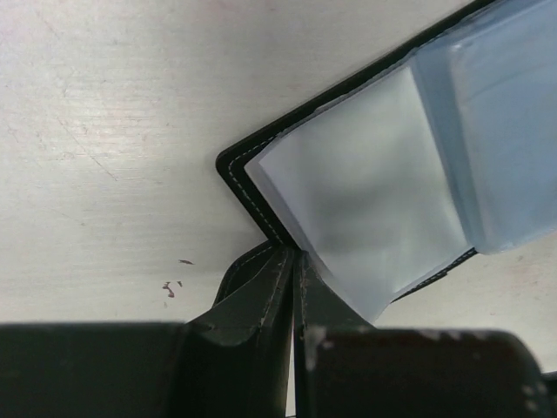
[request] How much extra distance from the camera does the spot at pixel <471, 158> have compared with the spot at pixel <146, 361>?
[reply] Approximately 0.099 m
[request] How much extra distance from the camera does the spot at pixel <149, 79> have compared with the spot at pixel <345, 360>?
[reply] Approximately 0.087 m
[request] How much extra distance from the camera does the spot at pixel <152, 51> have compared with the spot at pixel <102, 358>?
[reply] Approximately 0.081 m
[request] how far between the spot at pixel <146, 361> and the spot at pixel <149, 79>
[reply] Approximately 0.104 m
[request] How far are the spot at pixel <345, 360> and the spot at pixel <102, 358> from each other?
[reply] Approximately 0.020 m
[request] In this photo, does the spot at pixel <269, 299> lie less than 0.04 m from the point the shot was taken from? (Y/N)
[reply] N
